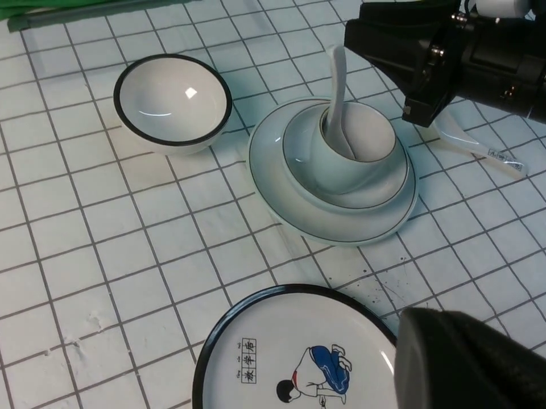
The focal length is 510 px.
> If I'm looking through this camera, how far away is the spoon at pixel column 336, row 85?
0.452 m
> Along the viewing direction, how far away is the spot at pixel column 81, row 375?
0.404 m
> Which of the spot at pixel column 119, row 28 and the spot at pixel column 148, row 254 is at the greater distance from the camera?
the spot at pixel column 119, row 28
